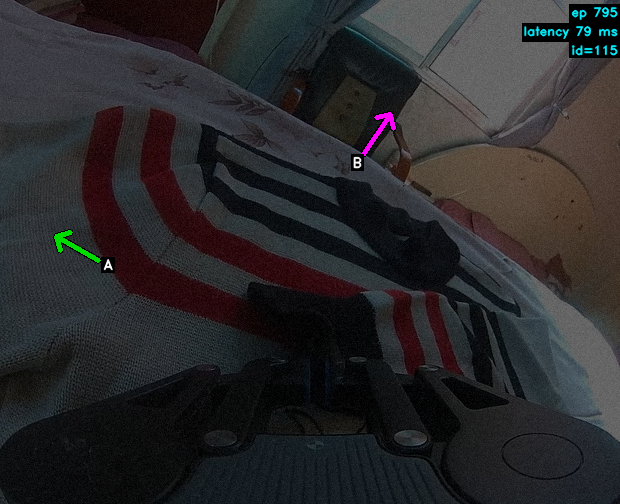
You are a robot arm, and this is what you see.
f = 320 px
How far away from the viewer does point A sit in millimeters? 108 millimeters
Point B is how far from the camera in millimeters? 1350 millimeters
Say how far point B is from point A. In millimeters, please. 1467 millimeters
